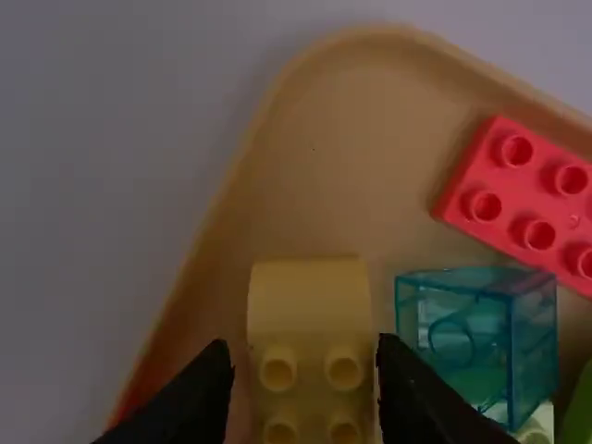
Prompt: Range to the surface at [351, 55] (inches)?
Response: 4.0

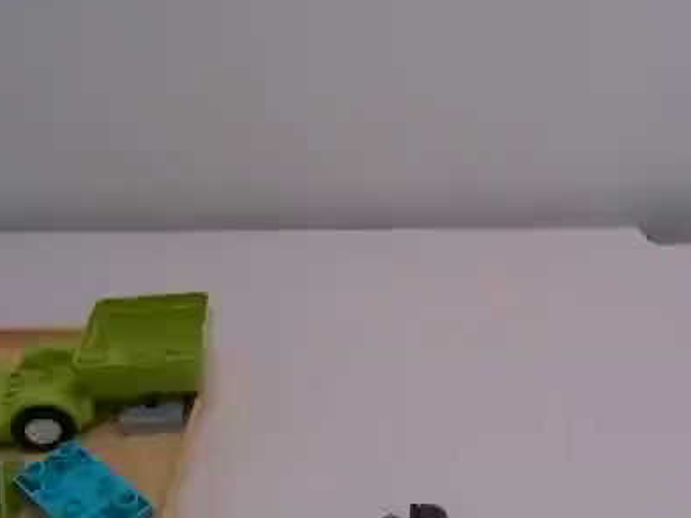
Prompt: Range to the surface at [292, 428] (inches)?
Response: 14.7

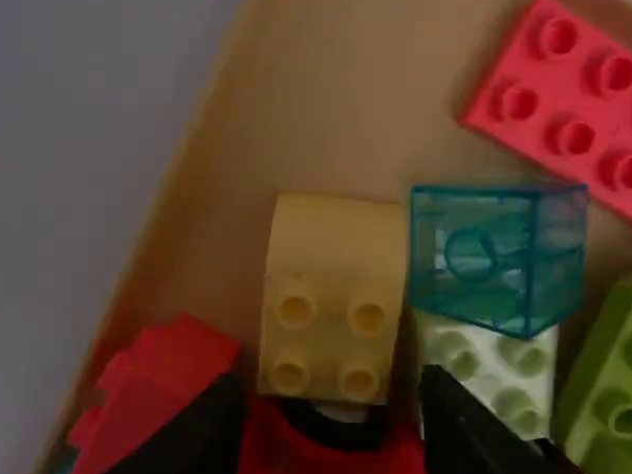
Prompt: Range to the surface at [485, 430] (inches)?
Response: 2.5

